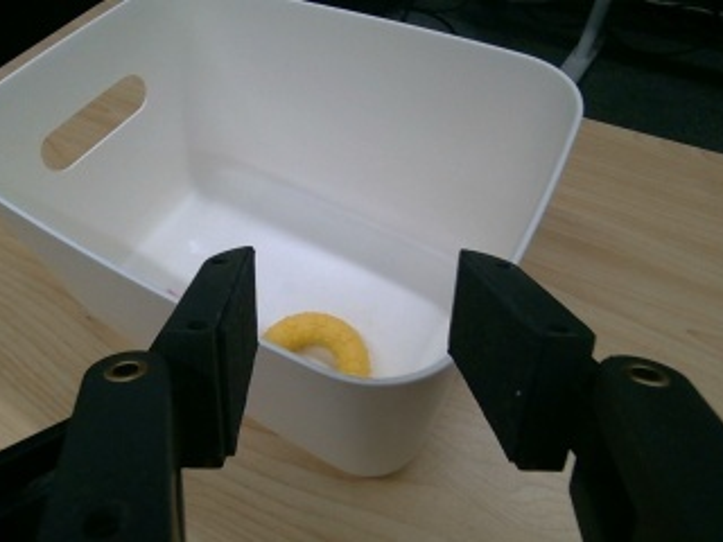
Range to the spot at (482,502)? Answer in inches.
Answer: Somewhere near 10.1 in.
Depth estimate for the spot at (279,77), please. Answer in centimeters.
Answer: It's roughly 31.3 cm from the lens.
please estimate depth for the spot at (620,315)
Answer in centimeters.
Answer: Roughly 31.9 cm.
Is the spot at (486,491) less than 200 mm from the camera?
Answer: no
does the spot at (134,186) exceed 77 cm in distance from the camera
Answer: no
